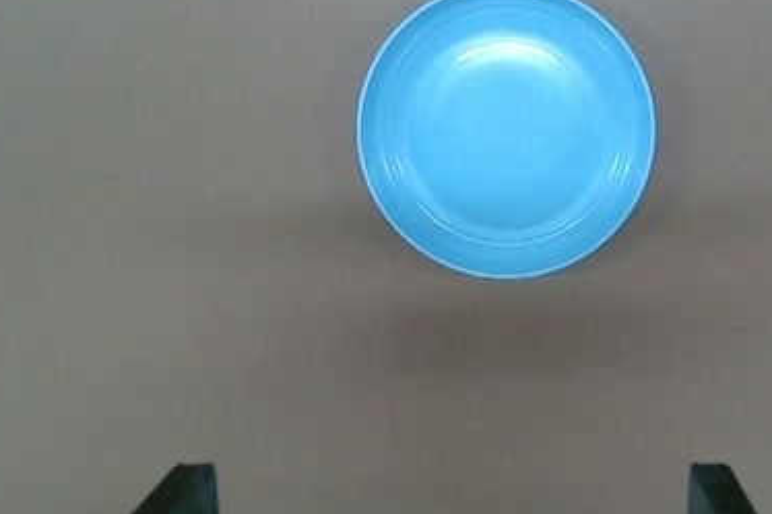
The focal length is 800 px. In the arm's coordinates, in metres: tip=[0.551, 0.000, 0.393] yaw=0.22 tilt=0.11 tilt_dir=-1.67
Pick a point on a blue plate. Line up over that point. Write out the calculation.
Blue plate: at (506, 116)
Spot straight below the gripper: (510, 157)
Error right in the image ≈ -0.002 m
Error up in the image ≈ 0.028 m
Image right, in the arm's axes = (cos(yaw), sin(yaw)) = (cos(0.22), sin(0.22)) = (0.976, 0.218)
Image up, in the arm's axes = (-sin(yaw), cos(yaw)) = (-0.218, 0.976)
Move = error right * image right + error up * image up = -0.002 * (0.976, 0.218) + 0.028 * (-0.218, 0.976) = (-0.008, 0.027) m
Goal = tip + move = (0.551, 0.000) + (-0.008, 0.027) = (0.543, 0.027) m
Length of the move = sqrt((-0.008)^2 + 0.027^2) = 0.028 m
Lined up before moving (within 0.02 m)? 0.028 >= 0.02, so no
